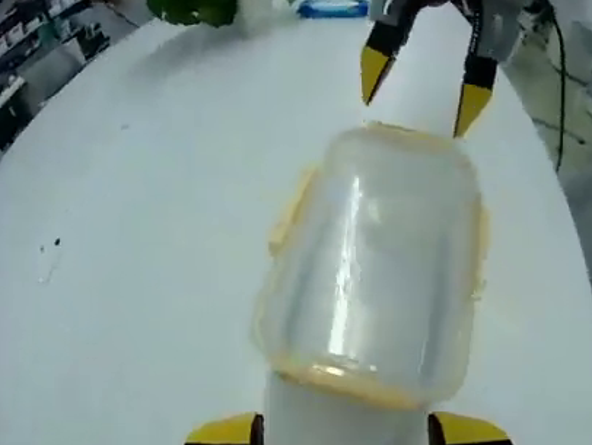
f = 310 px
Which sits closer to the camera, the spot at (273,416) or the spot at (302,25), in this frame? The spot at (273,416).
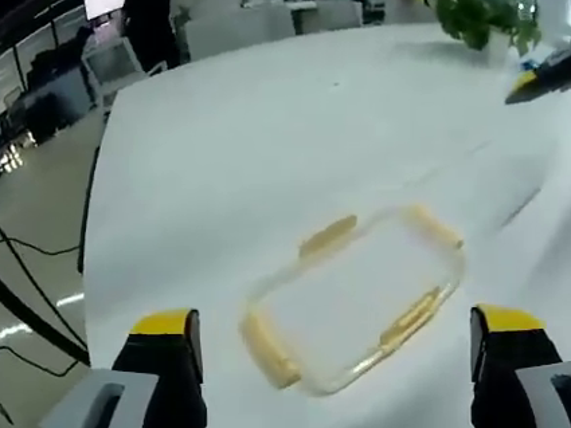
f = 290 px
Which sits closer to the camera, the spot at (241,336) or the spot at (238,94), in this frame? The spot at (241,336).
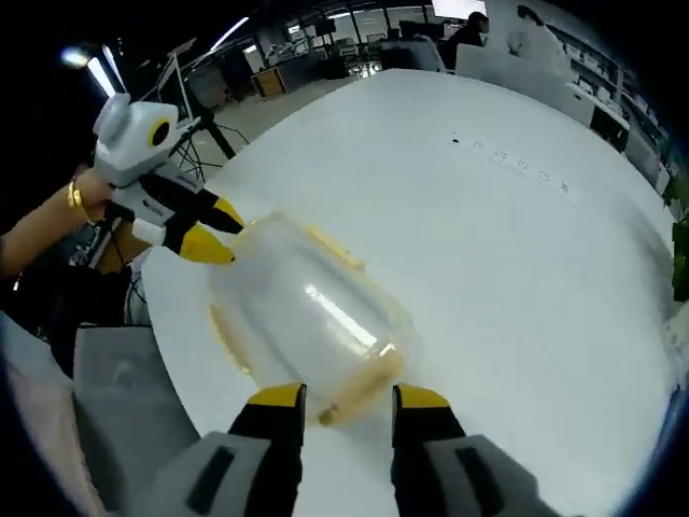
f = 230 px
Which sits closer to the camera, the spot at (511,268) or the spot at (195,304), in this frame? The spot at (511,268).
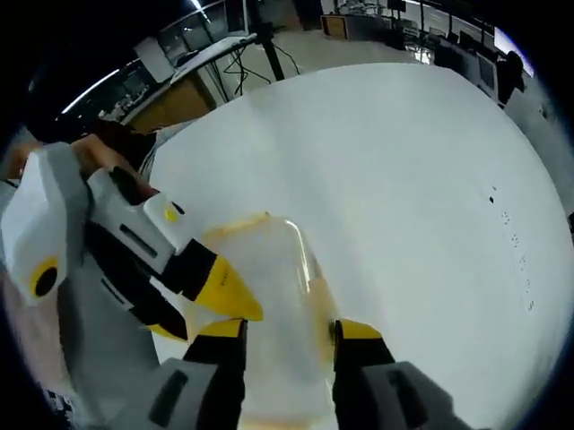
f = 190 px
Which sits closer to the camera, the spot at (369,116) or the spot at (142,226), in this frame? The spot at (142,226).
